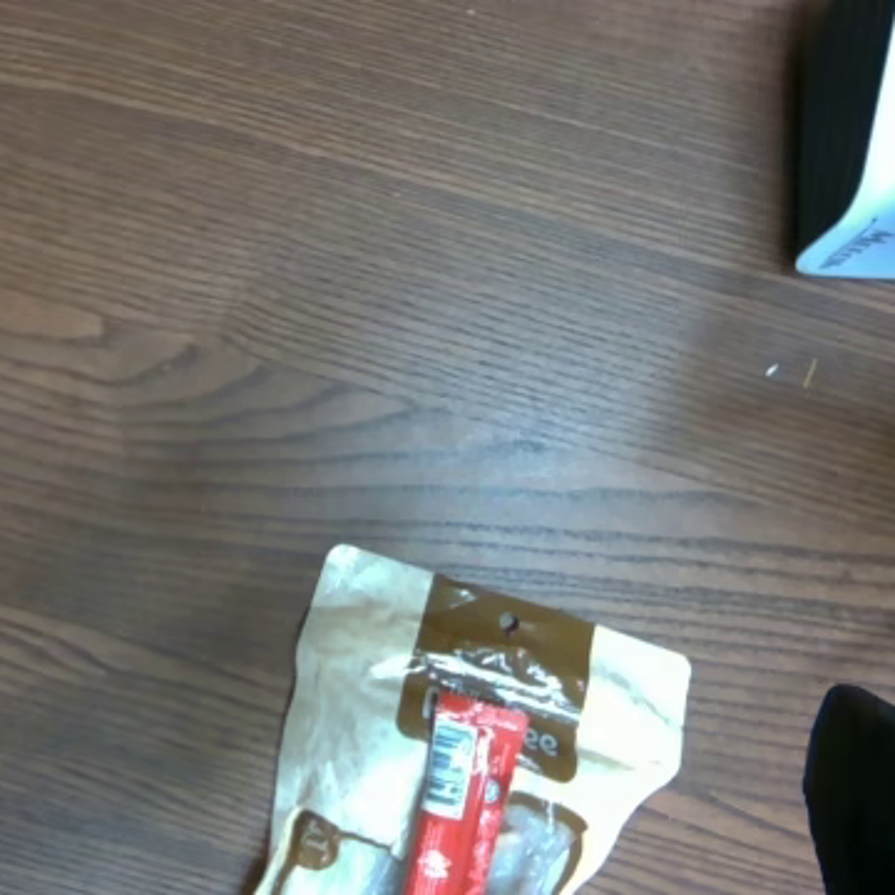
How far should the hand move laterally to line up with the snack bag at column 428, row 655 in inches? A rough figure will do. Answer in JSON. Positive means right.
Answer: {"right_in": 1}
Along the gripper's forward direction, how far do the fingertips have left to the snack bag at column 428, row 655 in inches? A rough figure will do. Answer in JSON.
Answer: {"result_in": 7}
